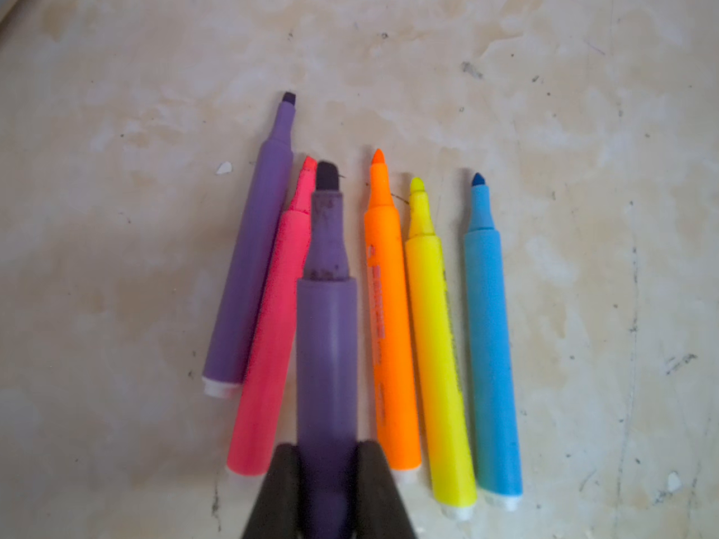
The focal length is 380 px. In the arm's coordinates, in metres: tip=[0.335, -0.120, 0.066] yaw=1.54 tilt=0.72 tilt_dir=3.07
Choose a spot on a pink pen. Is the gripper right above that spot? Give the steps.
Pink pen: at (276, 326)
Where the gripper would land: (325, 464)
Error right in the image ≈ -0.017 m
Error up in the image ≈ 0.035 m
Image right, in the arm's axes = (cos(yaw), sin(yaw)) = (cos(1.54), sin(1.54)) = (0.031, 1.000)
Image up, in the arm's axes = (-sin(yaw), cos(yaw)) = (-1.000, 0.031)
Move = error right · image right + error up · image up = -0.017 · (0.031, 1.000) + 0.035 · (-1.000, 0.031) = (-0.036, -0.016) m
Target = tip + move = (0.335, -0.120) + (-0.036, -0.016) = (0.299, -0.136) m
Distance to move = √((-0.036)² + (-0.016)²) = 0.039 m
Lined up (within 0.02 m)? 0.039 ≥ 0.02, so no
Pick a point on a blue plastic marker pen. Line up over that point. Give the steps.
Blue plastic marker pen: at (488, 328)
Where the gripper would land: (325, 464)
Error right in the image ≈ 0.066 m
Error up in the image ≈ 0.034 m
Image right, in the arm's axes = (cos(yaw), sin(yaw)) = (cos(1.54), sin(1.54)) = (0.031, 1.000)
Image up, in the arm's axes = (-sin(yaw), cos(yaw)) = (-1.000, 0.031)
Move = error right · image right + error up · image up = 0.066 · (0.031, 1.000) + 0.034 · (-1.000, 0.031) = (-0.032, 0.067) m
Target = tip + move = (0.335, -0.120) + (-0.032, 0.067) = (0.303, -0.053) m
Distance to move = √((-0.032)² + 0.067²) = 0.074 m
Lined up to begin with (within 0.02 m)? 0.074 ≥ 0.02, so no
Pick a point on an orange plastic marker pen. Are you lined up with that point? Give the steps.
Orange plastic marker pen: at (388, 298)
Where the gripper would land: (325, 464)
Error right in the image ≈ 0.027 m
Error up in the image ≈ 0.045 m
Image right, in the arm's axes = (cos(yaw), sin(yaw)) = (cos(1.54), sin(1.54)) = (0.031, 1.000)
Image up, in the arm's axes = (-sin(yaw), cos(yaw)) = (-1.000, 0.031)
Move = error right · image right + error up · image up = 0.027 · (0.031, 1.000) + 0.045 · (-1.000, 0.031) = (-0.044, 0.028) m
Target = tip + move = (0.335, -0.120) + (-0.044, 0.028) = (0.291, -0.092) m
Distance to move = √((-0.044)² + 0.028²) = 0.052 m
Lined up (within 0.02 m)? 0.052 ≥ 0.02, so no
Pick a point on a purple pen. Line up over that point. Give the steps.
Purple pen: at (239, 307)
Where the gripper would land: (325, 464)
Error right in the image ≈ -0.031 m
Error up in the image ≈ 0.042 m
Image right, in the arm's axes = (cos(yaw), sin(yaw)) = (cos(1.54), sin(1.54)) = (0.031, 1.000)
Image up, in the arm's axes = (-sin(yaw), cos(yaw)) = (-1.000, 0.031)
Move = error right · image right + error up · image up = -0.031 · (0.031, 1.000) + 0.042 · (-1.000, 0.031) = (-0.043, -0.030) m
Target = tip + move = (0.335, -0.120) + (-0.043, -0.030) = (0.292, -0.150) m
Distance to move = √((-0.043)² + (-0.030)²) = 0.052 m
Lined up to begin with (within 0.02 m)? 0.052 ≥ 0.02, so no
